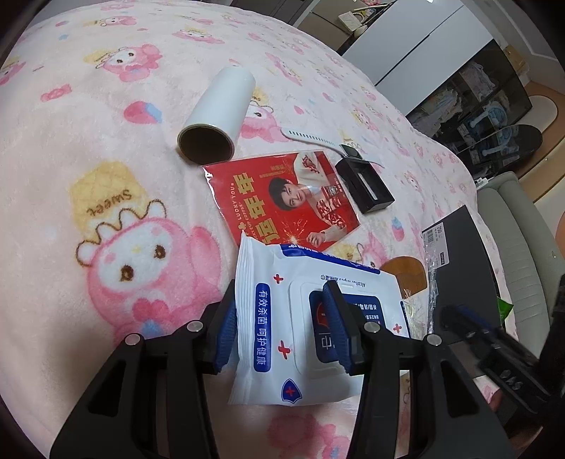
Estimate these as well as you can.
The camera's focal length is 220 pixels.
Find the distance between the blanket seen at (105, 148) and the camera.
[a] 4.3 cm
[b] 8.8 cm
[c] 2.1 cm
b
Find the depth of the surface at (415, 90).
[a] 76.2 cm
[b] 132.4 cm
b
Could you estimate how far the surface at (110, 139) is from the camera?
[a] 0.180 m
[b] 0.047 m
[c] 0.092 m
c
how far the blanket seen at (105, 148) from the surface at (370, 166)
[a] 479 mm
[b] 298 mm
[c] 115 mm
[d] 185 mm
b
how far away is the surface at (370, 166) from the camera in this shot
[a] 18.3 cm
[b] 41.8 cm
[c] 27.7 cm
c
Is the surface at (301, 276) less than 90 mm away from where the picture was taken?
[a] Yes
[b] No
b
